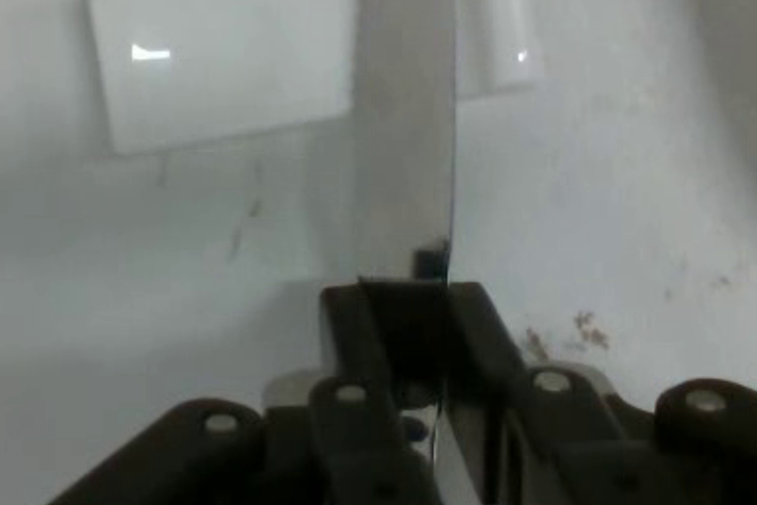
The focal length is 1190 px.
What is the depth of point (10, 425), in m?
0.231
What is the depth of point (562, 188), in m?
0.207
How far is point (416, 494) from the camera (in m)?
0.117
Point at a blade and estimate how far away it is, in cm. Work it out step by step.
Location: (403, 70)
Opposite edges: (362, 11), (455, 12)
Size in pixels = sqrt((455 - 362)^2 + (12 - 11)^2) = 93 px
True size: about 1.6 cm
Distance from the camera = focal length * true size / size in pixels = 1190 * 1.6 / 93 = 20.5 cm
